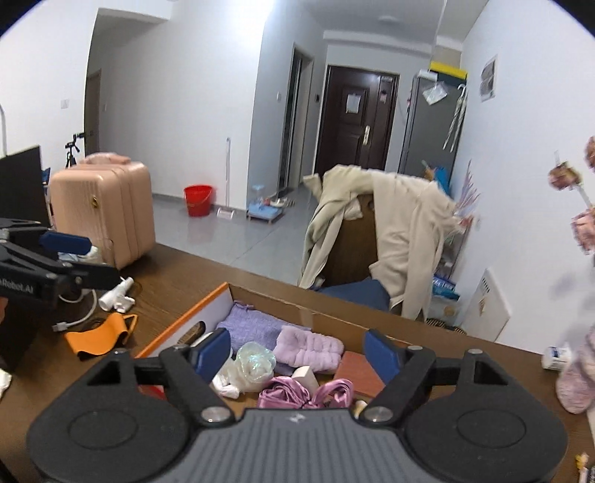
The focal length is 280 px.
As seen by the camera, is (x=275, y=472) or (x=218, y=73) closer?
(x=275, y=472)

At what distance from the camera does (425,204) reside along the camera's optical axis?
2.838ft

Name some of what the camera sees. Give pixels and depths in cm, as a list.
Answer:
- orange mask (100, 336): 36.7 cm
- purple cloth (253, 323): 41.8 cm

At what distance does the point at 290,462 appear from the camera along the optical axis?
4.0 centimetres

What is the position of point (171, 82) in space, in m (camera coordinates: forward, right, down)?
(2.347, -1.440, -2.094)

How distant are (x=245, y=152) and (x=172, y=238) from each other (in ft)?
3.56

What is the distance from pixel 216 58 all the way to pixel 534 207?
289.0 cm

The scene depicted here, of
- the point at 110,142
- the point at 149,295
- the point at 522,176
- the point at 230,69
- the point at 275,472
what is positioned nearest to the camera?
the point at 275,472

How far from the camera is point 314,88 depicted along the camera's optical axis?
11.627ft

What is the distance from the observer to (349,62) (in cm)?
344.6

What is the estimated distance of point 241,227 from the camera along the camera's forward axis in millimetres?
2654

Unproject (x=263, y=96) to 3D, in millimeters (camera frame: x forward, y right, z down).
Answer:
(2377, -362, -1724)

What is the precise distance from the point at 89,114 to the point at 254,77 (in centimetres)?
290.7

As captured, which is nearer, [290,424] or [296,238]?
[290,424]

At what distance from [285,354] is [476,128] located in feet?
7.35

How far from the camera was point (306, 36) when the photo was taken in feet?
8.77

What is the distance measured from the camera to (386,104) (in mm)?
3622

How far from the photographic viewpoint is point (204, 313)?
400 millimetres
